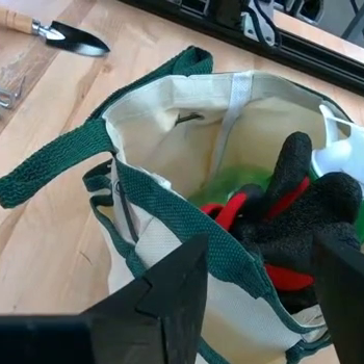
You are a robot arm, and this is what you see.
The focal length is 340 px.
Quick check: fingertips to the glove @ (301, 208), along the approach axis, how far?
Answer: ~6.0 centimeters
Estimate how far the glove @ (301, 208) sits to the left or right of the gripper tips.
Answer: right 2.7 centimeters
